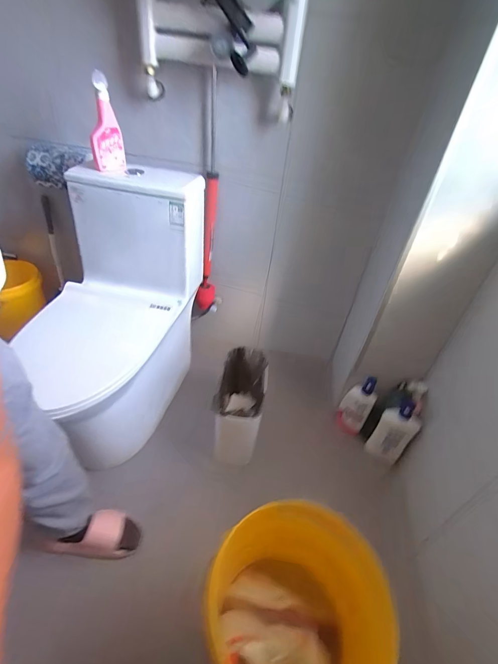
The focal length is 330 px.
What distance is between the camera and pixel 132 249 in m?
1.049

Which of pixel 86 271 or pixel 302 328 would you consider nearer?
pixel 86 271

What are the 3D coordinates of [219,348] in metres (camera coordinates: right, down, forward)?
(-0.137, 0.077, 1.501)

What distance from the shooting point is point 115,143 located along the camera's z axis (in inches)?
38.31

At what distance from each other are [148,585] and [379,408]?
34.32 inches

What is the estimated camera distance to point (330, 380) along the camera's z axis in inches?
54.49

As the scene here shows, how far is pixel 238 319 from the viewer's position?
1.441 meters

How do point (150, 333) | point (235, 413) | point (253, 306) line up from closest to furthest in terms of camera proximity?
point (235, 413)
point (150, 333)
point (253, 306)

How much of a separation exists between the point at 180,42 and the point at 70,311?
1.050m

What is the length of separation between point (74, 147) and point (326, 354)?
122.3cm

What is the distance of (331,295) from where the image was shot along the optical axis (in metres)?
1.487

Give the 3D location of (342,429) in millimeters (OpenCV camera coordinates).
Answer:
(347, 364, 1220)

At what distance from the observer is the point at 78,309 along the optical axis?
3.487 ft

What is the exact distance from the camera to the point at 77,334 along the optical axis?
42.65 inches

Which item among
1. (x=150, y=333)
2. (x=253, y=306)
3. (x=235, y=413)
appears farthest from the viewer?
(x=253, y=306)

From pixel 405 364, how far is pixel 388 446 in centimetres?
27.9

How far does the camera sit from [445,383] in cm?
108.0

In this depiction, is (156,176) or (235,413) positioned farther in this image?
(156,176)

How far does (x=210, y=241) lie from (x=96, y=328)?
1.693ft

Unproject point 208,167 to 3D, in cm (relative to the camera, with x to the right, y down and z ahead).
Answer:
(-14.3, -57.3, 114.0)

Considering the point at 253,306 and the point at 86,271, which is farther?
the point at 253,306

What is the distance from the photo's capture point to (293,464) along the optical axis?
1197mm

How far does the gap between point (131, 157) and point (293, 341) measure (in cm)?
97.2
